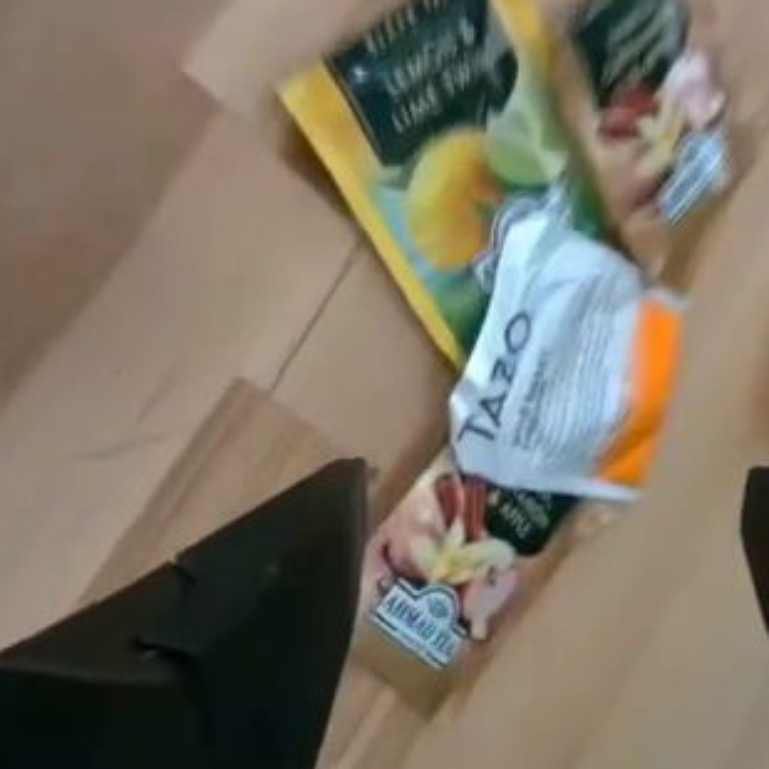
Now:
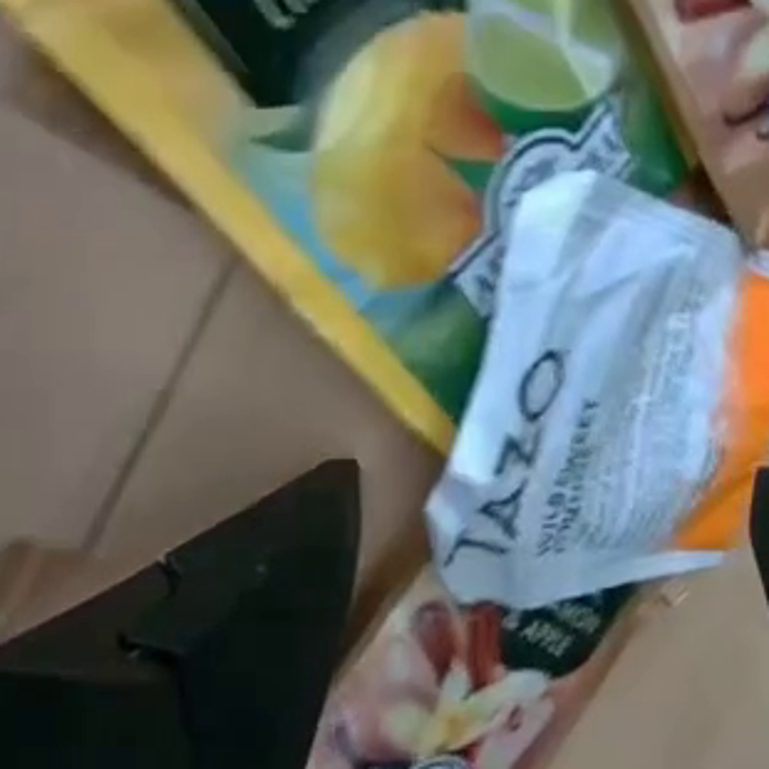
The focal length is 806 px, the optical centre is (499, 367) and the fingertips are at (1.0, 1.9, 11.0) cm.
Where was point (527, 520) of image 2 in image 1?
[506, 419]
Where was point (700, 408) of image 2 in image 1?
[615, 374]
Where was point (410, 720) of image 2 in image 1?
[427, 551]
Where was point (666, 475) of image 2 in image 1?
[591, 413]
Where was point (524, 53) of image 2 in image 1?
[514, 153]
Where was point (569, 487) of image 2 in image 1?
[532, 404]
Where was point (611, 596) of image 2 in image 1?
[557, 503]
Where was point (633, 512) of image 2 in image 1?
[571, 433]
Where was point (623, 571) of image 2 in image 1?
[566, 483]
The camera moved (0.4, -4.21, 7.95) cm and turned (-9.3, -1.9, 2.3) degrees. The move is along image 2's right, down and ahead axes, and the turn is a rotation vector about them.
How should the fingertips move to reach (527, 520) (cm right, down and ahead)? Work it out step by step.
In image 1: (506, 419)
Lens distortion: small
Without the rotation = (506, 419) rotated by (9.3, 1.9, -2.3) degrees = (532, 287)
Parallax in y = 287 - 520 = -233 px
Pixels from centre = 287 - 367 = -80 px
Depth = (focal length * move down - pixels from centre * move ahead) / parallax = (806 * (-4.21) - (-80) * 7.95) / (-233) = (-3393.26 - (-636)) / (-233) = -2757.26 / (-233) = 11.8 cm
Right of the camera = (x - centre x) * depth / focal length = (527 - 499) * 11.8 / 806 = 0.4 cm
Down from the camera = (y - centre y) * depth / focal length = (520 - 367) * 11.8 / 806 = 2.2 cm
From the fingertips = (right, down, depth) - fingertips = (0.4, 2.2, 11.8) - (1.0, 1.9, 11.0) = (-0.6, 0.3, 0.8) cm
Between the fingers? maybe
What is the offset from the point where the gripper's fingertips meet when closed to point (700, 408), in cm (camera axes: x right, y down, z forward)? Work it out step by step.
In image 1: (615, 374)
Lens distortion: small
Without the rotation = (615, 374) rotated by (9.3, 1.9, -2.3) degrees = (642, 237)
Parallax in y = 237 - 408 = -171 px
Pixels from centre = 237 - 367 = -130 px
Depth = (focal length * move down - pixels from centre * move ahead) / parallax = (806 * (-4.21) - (-130) * 7.95) / (-171) = (-3393.26 - (-1033.5)) / (-171) = -2359.76 / (-171) = 13.8 cm
Right of the camera = (x - centre x) * depth / focal length = (700 - 499) * 13.8 / 806 = 3.4 cm
Down from the camera = (y - centre y) * depth / focal length = (408 - 367) * 13.8 / 806 = 0.7 cm
From the fingertips = (right, down, depth) - fingertips = (3.4, 0.7, 13.8) - (1.0, 1.9, 11.0) = (2.4, -1.2, 2.8) cm
Between the fingers? no
